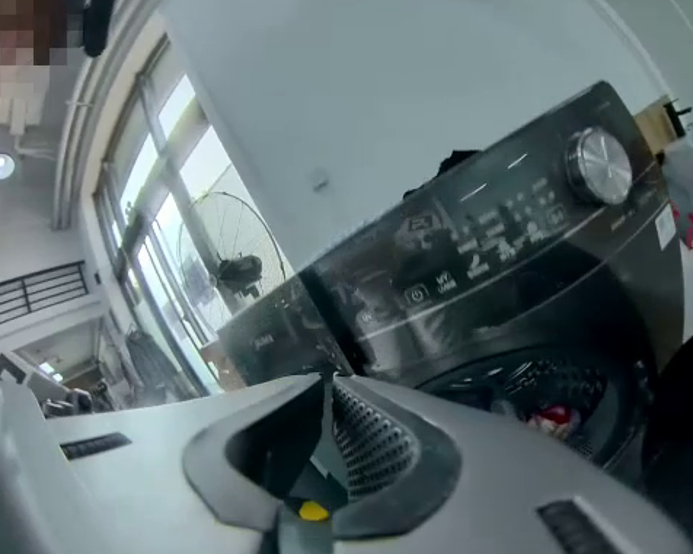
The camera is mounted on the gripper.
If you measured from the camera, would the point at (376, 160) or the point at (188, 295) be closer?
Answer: point at (376, 160)
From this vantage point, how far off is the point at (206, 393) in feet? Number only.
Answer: 8.1
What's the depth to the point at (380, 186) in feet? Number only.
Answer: 3.0
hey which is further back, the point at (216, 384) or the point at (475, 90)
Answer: point at (216, 384)
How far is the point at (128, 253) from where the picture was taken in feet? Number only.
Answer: 7.4
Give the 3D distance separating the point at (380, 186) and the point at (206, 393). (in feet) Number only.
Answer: 10.6
